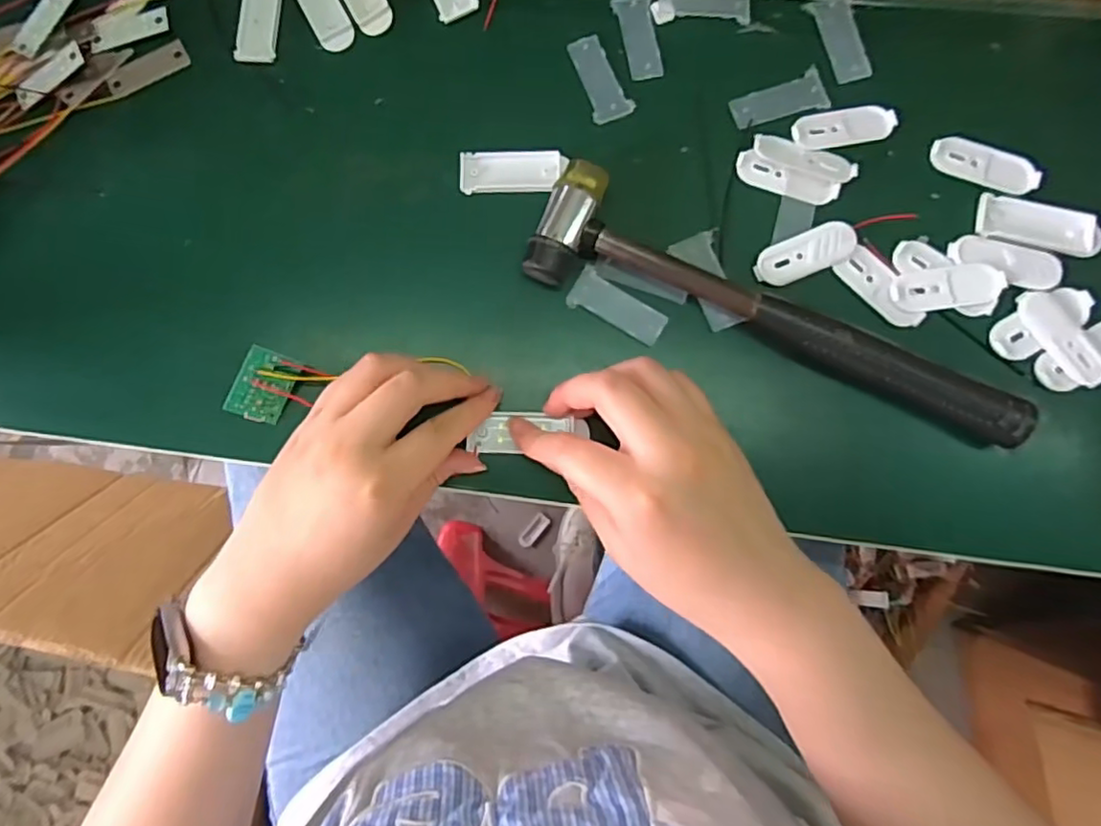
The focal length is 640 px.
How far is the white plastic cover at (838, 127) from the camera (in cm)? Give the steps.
Edges: (790, 135), (897, 119)
Actual size ≈ 5.4 cm
Size in pixels = √((897 - 790)² + (135 - 119)²) = 108 px
Distance from the camera = focal length × actual size / size in pixels = 640 × 5.4 / 108 = 32.0 cm
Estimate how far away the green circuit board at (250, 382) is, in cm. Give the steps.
Edges: (276, 352), (246, 420)
Actual size ≈ 3.6 cm
Size in pixels = √((276 - 246)² + (420 - 352)²) = 74 px
Distance from the camera = focal length × actual size / size in pixels = 640 × 3.6 / 74 = 31.1 cm
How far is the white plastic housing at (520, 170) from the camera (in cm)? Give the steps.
Edges: (459, 167), (567, 165)
Actual size ≈ 5.6 cm
Size in pixels = √((567 - 459)² + (167 - 165)²) = 108 px
Distance from the camera = focal length × actual size / size in pixels = 640 × 5.6 / 108 = 33.2 cm
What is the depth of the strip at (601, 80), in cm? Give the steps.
Edges: (586, 36), (617, 120)
Actual size ≈ 4.7 cm
Size in pixels = √((617 - 586)² + (120 - 36)²) = 90 px
Distance from the camera = focal length × actual size / size in pixels = 640 × 4.7 / 90 = 33.4 cm
